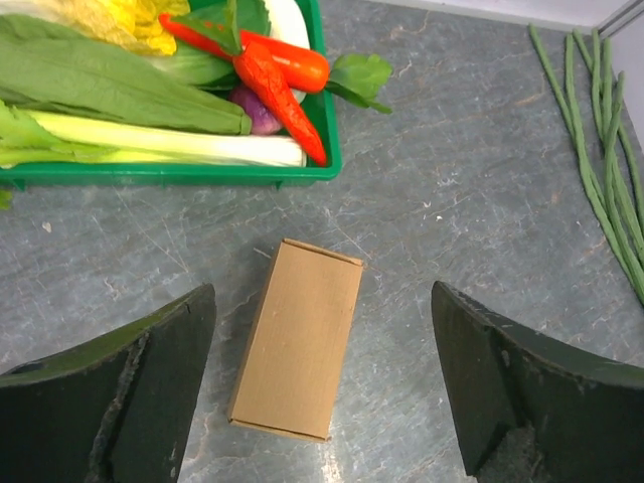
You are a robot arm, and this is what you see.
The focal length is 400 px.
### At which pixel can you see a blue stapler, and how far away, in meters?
can't see any blue stapler

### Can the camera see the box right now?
yes

